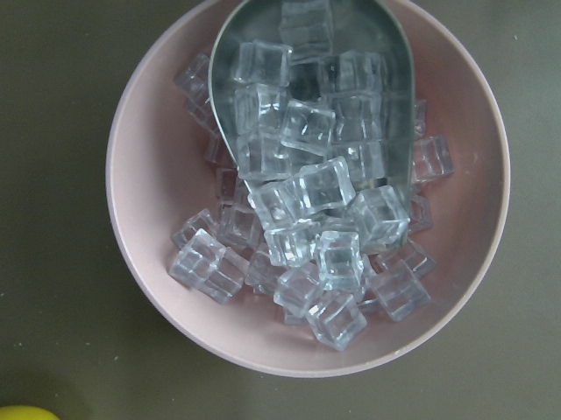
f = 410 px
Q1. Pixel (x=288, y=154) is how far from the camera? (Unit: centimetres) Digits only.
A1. 20.9

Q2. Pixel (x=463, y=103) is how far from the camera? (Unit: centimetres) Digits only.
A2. 21.5

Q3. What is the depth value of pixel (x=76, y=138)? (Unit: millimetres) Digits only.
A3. 299

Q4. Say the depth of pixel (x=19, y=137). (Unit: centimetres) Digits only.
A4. 30.0

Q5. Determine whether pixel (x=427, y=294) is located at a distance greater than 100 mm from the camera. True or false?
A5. True.

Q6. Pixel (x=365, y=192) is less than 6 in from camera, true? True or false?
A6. False.

